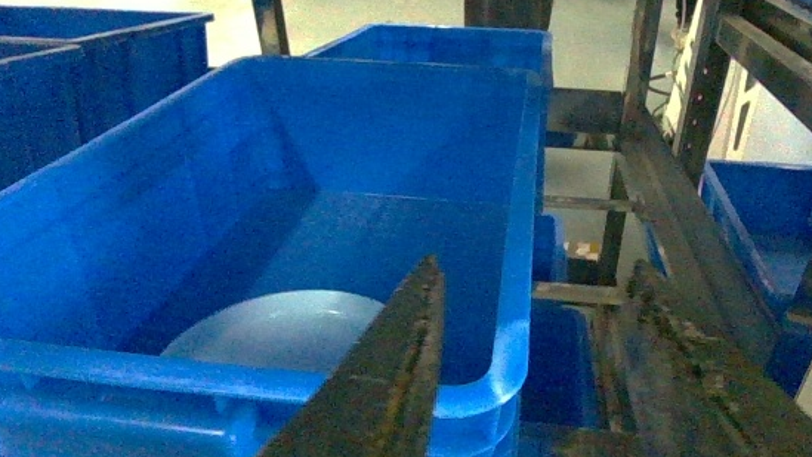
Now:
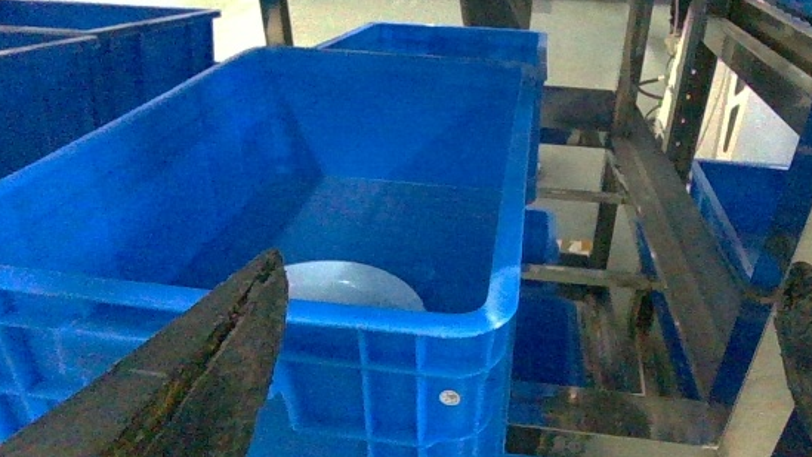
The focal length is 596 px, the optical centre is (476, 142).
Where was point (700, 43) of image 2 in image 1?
[712, 41]
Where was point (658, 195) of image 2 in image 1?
[670, 203]
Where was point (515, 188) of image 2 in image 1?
[523, 216]
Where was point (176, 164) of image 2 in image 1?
[157, 187]
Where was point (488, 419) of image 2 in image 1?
out of view
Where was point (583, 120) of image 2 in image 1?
[590, 123]
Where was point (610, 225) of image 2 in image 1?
[619, 230]
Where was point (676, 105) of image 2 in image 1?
[687, 106]
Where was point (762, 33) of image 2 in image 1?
[777, 30]
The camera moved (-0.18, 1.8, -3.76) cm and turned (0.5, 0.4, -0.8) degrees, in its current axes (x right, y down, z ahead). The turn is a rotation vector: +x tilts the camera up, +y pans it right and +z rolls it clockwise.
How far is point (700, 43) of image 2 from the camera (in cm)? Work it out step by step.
Match in image 1: (712, 41)
Lens distortion: small
With the camera's turn undone = (712, 41) rotated by (-0.5, -0.4, 0.8) degrees = (708, 50)
Disparity in x = 708 - 700 = 8 px, too small to triangulate
Depth by eye ≈ 97.7 cm
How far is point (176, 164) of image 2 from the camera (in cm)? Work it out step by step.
Match in image 1: (157, 187)
Lens distortion: small
With the camera's turn undone = (157, 187) rotated by (-0.5, -0.4, 0.8) degrees = (151, 188)
Disparity in x = 151 - 176 = -25 px
Pixels from centre = 151 - 476 = -325 px
Depth = (focal length * move right - pixels from centre * move ahead) / disparity = (596 * (-0.18) - (-325) * (-3.76)) / (-25) = (-107.28 - 1222) / (-25) = -1329.28 / (-25) = 53.2 cm
